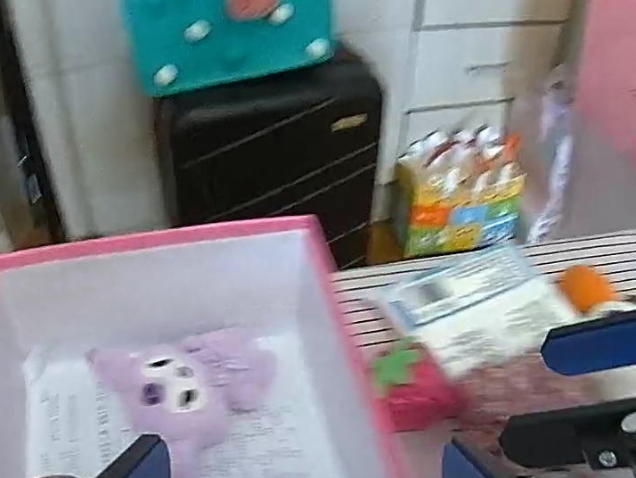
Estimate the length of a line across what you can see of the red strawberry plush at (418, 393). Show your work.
True size ≈ 5.7 cm
Edges: (391, 344), (436, 424)
Size in the image = √((436 - 391)² + (424 - 344)²) = 92 px
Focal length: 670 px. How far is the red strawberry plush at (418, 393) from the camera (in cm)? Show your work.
Distance from the camera = focal length · true size / size in the image = 670 · 5.7 / 92 = 41.5 cm
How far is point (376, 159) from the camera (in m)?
1.039
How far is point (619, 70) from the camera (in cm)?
94.5
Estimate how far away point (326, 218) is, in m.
1.081
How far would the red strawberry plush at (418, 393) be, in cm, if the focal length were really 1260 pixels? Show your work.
Distance from the camera = focal length · true size / size in the image = 1260 · 5.7 / 92 = 78.1 cm
